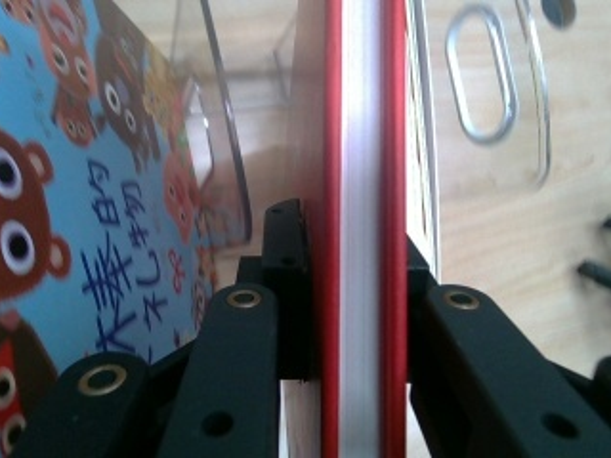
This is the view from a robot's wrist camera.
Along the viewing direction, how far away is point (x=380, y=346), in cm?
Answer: 6.5 cm
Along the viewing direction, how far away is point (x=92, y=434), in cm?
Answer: 4.8 cm
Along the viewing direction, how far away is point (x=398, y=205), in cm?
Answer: 6.8 cm
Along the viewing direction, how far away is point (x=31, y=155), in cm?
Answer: 10.9 cm
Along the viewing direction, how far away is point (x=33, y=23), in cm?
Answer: 12.1 cm
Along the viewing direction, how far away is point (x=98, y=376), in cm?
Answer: 5.9 cm
